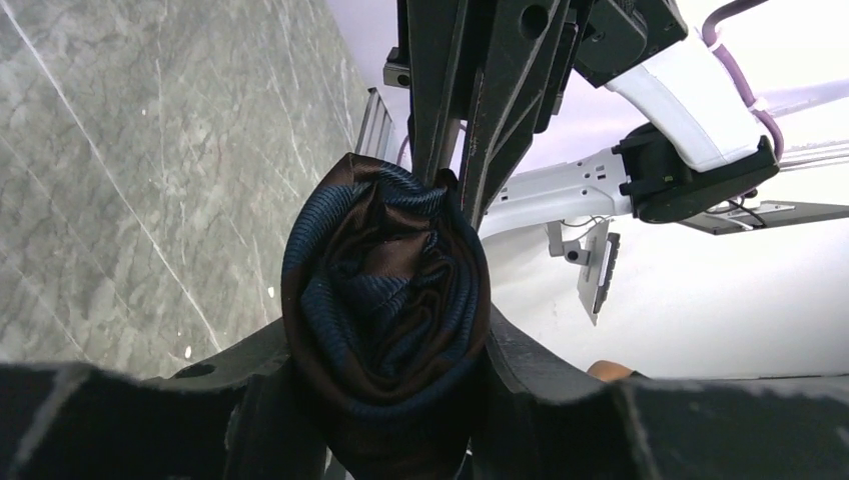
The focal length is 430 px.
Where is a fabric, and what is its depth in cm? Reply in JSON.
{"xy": [384, 292], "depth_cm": 10.0}
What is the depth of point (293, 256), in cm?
10.3
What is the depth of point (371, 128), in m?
0.705
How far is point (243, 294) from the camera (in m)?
0.371
